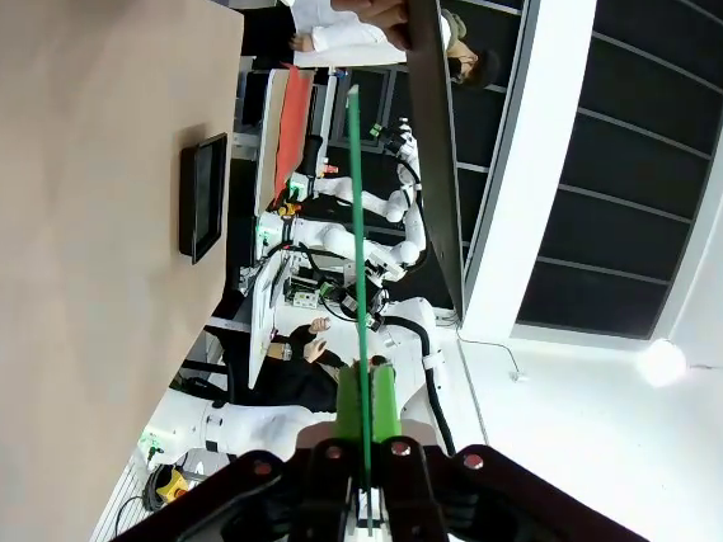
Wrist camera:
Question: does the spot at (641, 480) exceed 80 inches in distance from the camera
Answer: yep

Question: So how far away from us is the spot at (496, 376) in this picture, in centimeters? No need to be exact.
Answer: 480 centimeters

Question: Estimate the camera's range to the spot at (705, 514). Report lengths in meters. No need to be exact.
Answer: 2.97 meters

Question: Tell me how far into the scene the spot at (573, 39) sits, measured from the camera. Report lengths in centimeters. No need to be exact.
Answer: 392 centimeters

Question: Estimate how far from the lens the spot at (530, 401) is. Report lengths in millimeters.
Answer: 4448 millimeters

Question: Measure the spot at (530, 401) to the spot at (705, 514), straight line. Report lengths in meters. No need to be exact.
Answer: 2.26 meters

